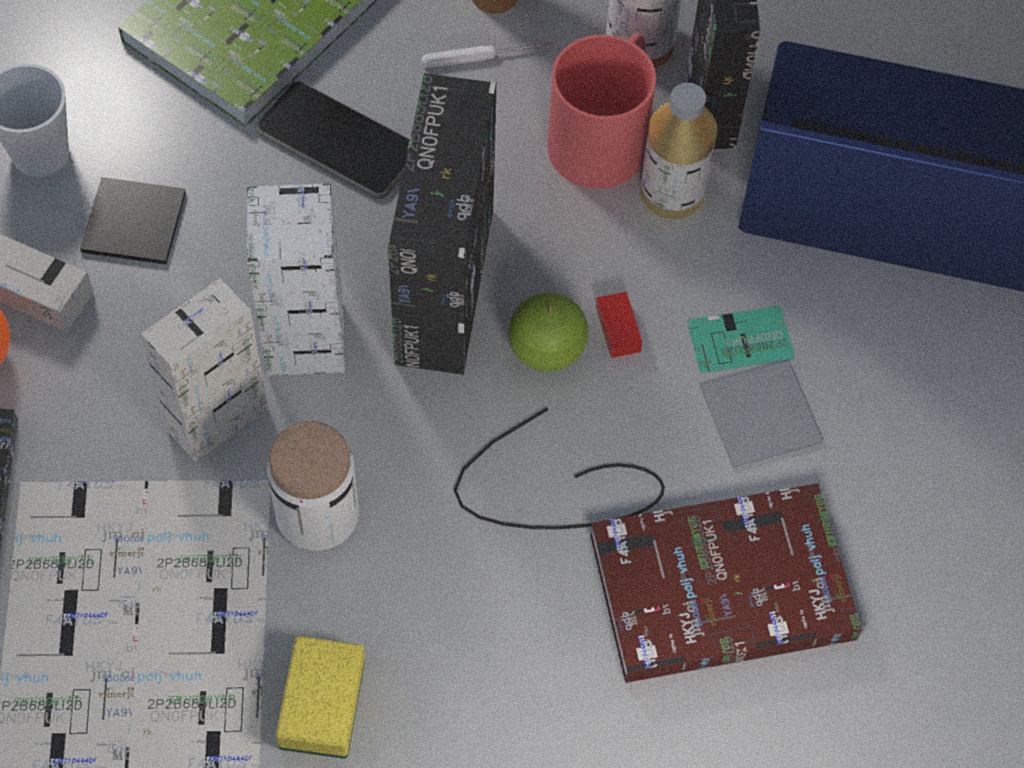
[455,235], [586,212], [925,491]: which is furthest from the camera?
[586,212]

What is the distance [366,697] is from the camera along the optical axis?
1629 mm

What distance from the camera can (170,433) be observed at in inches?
68.19

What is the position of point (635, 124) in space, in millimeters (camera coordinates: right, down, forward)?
(109, -229, 1794)

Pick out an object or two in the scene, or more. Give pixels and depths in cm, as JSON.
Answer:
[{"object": "phone", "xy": [336, 139], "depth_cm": 187.5}, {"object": "book", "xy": [723, 582], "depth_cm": 165.8}]

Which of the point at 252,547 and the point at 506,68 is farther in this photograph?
the point at 506,68

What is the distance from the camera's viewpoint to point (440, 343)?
1.726m

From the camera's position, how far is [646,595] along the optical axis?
1.651 metres

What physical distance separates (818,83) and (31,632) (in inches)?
34.46

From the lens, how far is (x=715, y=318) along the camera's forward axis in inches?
70.95

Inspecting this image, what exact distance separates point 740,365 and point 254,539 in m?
0.449

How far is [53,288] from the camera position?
176.1 cm

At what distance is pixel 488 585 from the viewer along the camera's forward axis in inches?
66.04

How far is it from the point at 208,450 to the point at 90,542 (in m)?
0.125

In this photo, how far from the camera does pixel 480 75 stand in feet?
6.310

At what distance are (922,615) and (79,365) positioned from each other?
2.460 ft

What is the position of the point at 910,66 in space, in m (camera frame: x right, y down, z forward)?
(0.378, -0.301, 1.925)

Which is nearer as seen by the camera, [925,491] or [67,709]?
[67,709]
